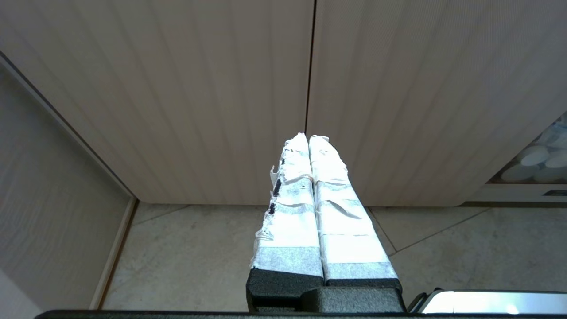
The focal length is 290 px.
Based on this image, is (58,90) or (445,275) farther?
(445,275)

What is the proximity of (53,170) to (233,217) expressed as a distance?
42.7 cm

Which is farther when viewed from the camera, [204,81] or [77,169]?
[77,169]

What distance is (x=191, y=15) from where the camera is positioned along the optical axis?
0.34 metres

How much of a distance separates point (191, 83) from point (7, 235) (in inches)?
15.46

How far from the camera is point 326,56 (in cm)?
38.6

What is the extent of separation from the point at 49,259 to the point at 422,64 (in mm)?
730

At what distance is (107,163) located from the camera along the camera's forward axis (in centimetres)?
61.8

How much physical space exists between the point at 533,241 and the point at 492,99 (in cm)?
56.1

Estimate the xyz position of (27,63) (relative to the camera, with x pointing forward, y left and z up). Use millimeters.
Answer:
(408, 368, 144)

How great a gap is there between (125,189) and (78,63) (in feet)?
1.44

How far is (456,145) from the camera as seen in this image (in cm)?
54.8

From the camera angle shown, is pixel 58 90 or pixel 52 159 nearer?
pixel 58 90

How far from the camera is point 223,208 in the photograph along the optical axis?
836 mm

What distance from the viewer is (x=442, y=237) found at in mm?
779

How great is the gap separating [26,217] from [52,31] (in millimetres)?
331

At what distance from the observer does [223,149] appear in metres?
0.57

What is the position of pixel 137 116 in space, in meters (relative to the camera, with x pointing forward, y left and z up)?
(0.491, 0.251, 0.081)

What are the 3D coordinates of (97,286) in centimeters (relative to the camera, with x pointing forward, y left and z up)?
(67.9, 44.5, -29.2)

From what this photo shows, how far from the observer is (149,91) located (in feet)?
1.46

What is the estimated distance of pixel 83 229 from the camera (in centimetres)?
62.9

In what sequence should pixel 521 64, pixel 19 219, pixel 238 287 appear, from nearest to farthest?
pixel 521 64 → pixel 19 219 → pixel 238 287

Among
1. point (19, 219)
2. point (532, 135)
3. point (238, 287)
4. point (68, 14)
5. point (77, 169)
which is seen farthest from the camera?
point (238, 287)
